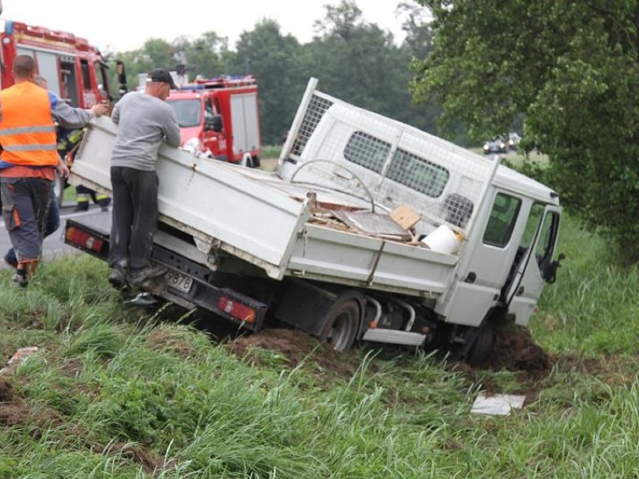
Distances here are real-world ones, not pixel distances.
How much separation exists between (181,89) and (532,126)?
41.1 ft

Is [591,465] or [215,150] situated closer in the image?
[591,465]

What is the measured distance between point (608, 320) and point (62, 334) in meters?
7.81

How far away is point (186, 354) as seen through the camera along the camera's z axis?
723cm

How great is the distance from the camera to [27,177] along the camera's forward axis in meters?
9.25

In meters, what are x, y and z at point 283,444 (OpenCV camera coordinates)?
(-0.18, 1.05, 5.89)

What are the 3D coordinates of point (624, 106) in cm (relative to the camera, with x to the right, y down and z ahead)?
(400, -175, 1508)

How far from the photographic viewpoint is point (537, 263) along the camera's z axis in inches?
467

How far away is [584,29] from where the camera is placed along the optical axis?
49.4 ft

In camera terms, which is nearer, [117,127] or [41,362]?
[41,362]

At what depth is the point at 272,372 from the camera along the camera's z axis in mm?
7262

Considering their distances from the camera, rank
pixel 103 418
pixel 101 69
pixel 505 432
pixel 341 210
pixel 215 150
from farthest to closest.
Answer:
pixel 215 150, pixel 101 69, pixel 341 210, pixel 505 432, pixel 103 418

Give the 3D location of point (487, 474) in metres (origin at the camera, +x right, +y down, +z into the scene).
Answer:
(0.99, 1.39, 6.78)

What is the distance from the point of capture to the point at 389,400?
8327mm

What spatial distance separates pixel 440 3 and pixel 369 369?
8.98 metres

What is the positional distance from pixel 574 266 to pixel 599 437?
993 centimetres

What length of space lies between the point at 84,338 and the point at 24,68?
327 centimetres

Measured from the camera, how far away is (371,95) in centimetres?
7949

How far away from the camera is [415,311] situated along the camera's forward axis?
10.4 m

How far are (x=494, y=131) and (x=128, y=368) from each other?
11.4 m

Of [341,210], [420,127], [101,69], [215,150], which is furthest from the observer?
[420,127]

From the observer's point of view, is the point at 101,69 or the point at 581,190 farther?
the point at 101,69

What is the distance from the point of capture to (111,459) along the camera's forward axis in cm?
499
